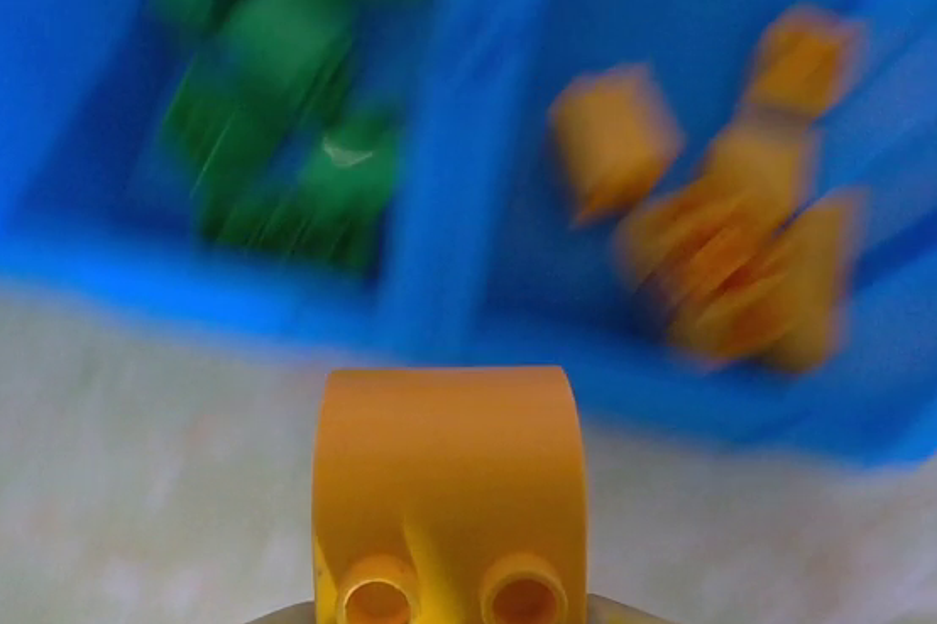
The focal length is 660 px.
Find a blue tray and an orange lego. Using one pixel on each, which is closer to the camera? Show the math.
Blue tray: pixel (32, 76), depth ≈ 20.5 cm
Orange lego: pixel (802, 68), depth ≈ 26.4 cm
Depths: 20.5 < 26.4
Closer to the camera: blue tray
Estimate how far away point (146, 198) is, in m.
0.270
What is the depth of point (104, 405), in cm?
25.2
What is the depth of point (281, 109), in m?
0.258
